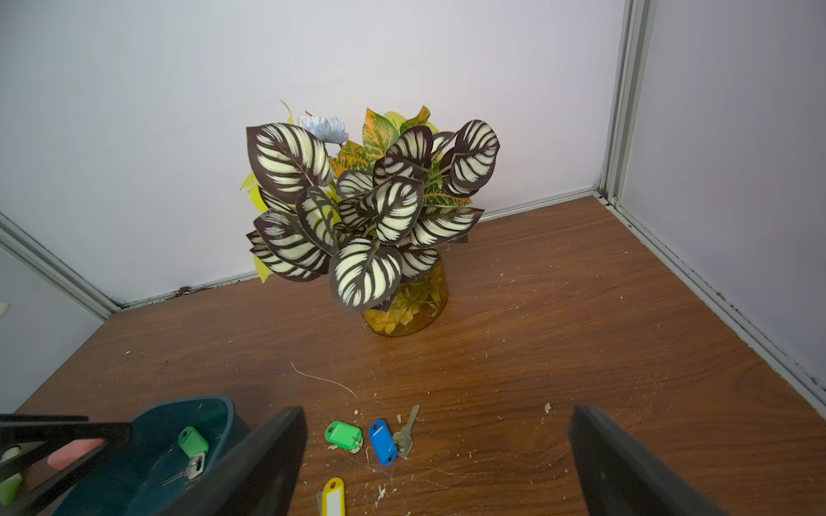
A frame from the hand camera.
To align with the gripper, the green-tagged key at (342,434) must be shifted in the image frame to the right.
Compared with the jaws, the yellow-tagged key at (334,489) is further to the left in the image.
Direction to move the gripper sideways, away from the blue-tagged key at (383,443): right.
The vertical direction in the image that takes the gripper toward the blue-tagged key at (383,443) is down.
